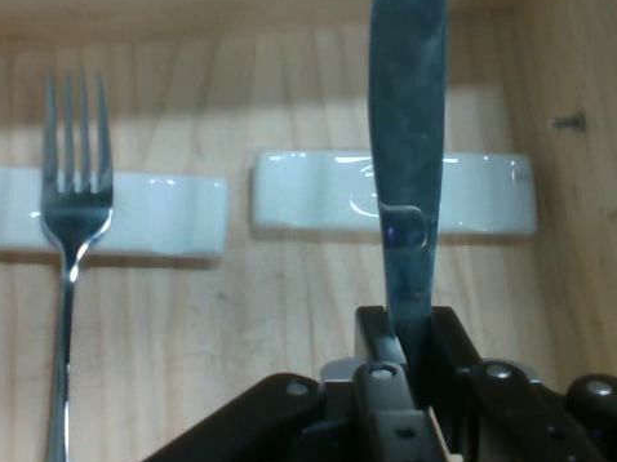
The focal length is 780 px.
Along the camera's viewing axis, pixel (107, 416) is 307 millimeters out.
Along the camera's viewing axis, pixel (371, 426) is 117 millimeters out.
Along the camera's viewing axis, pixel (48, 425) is 305 millimeters out.
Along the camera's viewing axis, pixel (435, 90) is 164 millimeters out.
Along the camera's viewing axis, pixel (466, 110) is 347 millimeters out.
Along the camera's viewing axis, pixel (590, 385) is 137 millimeters out.
